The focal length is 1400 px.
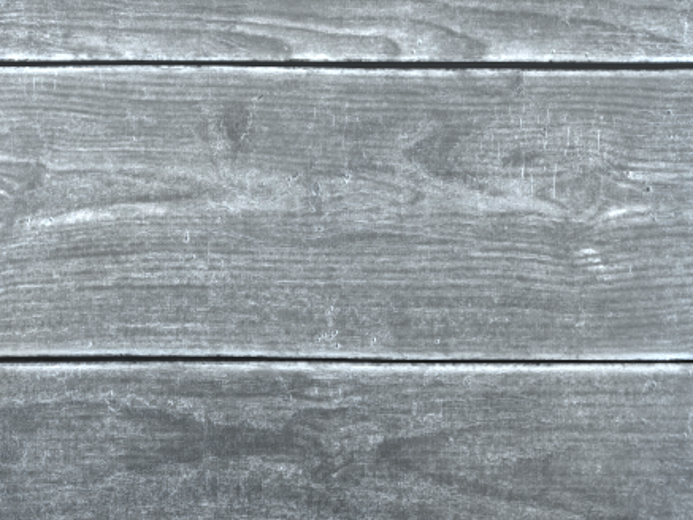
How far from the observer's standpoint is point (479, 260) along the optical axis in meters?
0.84

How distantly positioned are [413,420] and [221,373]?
0.38ft

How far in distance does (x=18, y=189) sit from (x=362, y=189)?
0.67 feet

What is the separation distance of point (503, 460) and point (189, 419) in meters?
0.18

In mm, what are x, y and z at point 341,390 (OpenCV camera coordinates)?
(-3, 74, 851)

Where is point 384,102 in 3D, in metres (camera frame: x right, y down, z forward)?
(0.02, -0.09, 0.83)

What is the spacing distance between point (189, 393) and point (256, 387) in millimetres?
39

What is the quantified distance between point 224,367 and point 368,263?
103 millimetres

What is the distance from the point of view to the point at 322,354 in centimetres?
85

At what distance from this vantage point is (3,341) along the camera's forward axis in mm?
844

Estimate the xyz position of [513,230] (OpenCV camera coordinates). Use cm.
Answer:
(10, -2, 84)

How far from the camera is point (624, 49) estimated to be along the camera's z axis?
83 cm

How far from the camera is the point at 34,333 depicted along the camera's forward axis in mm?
843

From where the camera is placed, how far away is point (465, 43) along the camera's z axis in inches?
32.7

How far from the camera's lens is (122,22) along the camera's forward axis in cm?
83

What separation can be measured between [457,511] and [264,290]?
17 cm

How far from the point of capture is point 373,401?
0.85 m

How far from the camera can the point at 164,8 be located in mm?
827
